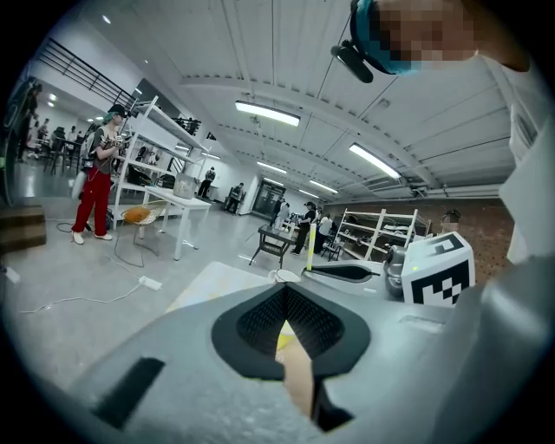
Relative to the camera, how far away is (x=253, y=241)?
3.330m

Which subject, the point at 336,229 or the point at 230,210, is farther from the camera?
the point at 230,210

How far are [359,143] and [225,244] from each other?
3.435 metres

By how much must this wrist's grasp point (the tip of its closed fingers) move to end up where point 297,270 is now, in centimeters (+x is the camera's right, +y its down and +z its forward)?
(32.8, 97.2, 242.3)

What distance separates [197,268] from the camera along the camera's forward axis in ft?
4.754

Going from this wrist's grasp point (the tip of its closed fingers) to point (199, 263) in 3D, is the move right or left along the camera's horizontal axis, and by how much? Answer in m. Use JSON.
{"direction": "left", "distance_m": 1.103}

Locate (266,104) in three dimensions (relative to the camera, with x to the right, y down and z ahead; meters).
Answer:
(-0.261, -2.211, 2.007)

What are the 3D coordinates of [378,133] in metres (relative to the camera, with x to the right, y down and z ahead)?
(1.616, -1.425, 1.621)

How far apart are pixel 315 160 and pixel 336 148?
2.780 feet

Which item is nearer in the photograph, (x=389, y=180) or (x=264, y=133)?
(x=389, y=180)

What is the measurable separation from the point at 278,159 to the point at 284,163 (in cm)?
27.6

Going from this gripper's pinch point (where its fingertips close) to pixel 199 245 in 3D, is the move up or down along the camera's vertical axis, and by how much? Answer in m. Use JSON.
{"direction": "down", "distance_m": 0.379}

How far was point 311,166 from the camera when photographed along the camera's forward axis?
168.76 inches

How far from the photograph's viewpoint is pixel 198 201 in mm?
1739

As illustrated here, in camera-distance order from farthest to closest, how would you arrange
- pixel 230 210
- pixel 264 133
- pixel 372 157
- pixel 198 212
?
pixel 230 210
pixel 198 212
pixel 264 133
pixel 372 157

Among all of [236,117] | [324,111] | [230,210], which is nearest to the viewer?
[324,111]

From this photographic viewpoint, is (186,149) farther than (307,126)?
Yes

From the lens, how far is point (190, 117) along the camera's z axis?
5.019 m

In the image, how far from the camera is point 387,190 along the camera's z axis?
295.4cm

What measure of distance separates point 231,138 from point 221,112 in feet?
4.449

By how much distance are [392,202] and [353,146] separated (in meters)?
2.579

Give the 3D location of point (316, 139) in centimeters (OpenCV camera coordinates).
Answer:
(83.4, -189.9, 272.0)

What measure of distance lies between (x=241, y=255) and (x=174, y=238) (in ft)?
3.937

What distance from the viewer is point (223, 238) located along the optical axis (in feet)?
9.112

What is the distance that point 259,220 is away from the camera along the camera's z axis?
5.409 meters

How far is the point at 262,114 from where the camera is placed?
1891 millimetres

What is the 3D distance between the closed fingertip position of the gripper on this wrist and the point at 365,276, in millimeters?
116
